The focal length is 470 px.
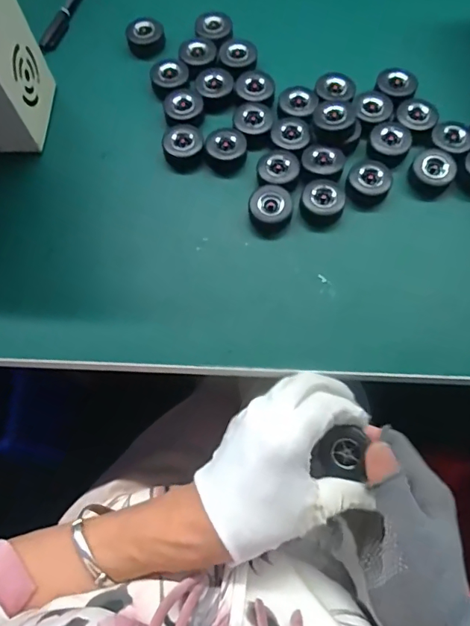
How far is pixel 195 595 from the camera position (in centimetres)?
30.3

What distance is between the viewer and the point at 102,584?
0.311 meters

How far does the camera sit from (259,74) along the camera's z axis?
44.0cm

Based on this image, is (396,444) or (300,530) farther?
(396,444)

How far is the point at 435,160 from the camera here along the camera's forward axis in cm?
40.2

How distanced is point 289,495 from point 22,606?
18.8 cm

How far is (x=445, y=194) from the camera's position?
1.358 ft

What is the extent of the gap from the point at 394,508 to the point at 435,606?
6.0cm

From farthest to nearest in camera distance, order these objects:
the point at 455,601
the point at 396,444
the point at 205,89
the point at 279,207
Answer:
the point at 205,89
the point at 279,207
the point at 396,444
the point at 455,601

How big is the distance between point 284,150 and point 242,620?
364 mm

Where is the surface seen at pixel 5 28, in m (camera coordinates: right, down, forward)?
(-0.182, -0.226, 0.369)

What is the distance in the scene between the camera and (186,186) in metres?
0.428

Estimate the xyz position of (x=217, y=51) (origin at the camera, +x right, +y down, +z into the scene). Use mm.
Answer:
(-17, -258, 457)

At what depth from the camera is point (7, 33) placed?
0.372 meters

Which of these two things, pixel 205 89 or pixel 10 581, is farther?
pixel 205 89

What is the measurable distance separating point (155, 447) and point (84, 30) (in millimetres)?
454

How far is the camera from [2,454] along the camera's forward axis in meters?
0.782

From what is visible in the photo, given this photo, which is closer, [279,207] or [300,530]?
[300,530]

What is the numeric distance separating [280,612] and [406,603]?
0.081 metres

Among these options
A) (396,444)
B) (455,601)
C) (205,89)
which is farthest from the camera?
(205,89)

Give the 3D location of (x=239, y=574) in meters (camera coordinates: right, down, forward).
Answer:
(0.003, 0.182, 0.324)

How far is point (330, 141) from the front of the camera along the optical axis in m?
0.429

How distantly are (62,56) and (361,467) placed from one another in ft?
1.593
